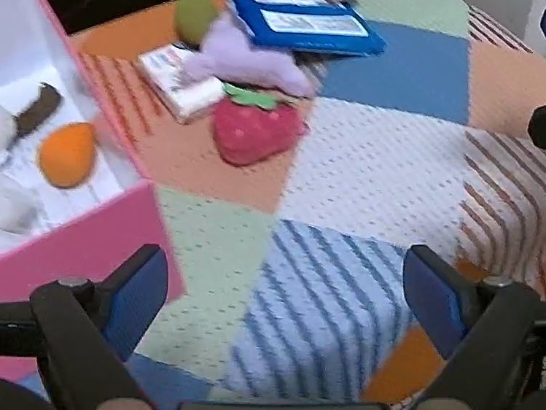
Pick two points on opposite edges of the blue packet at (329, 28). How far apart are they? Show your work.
True span ≈ 13.2 cm
Opposite edges: (233, 11), (382, 38)
Span in pixels = √((382 − 233)² + (38 − 11)²) = 151 px
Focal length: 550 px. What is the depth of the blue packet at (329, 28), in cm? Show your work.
Distance = focal length × true span ÷ span in pixels = 550 × 13.2 ÷ 151 = 48.1 cm
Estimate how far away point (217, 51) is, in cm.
42.7
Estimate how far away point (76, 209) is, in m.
0.362
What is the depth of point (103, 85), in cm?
46.3
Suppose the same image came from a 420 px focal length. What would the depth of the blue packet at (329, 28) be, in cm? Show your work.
Distance = focal length × true span ÷ span in pixels = 420 × 13.2 ÷ 151 = 36.7 cm
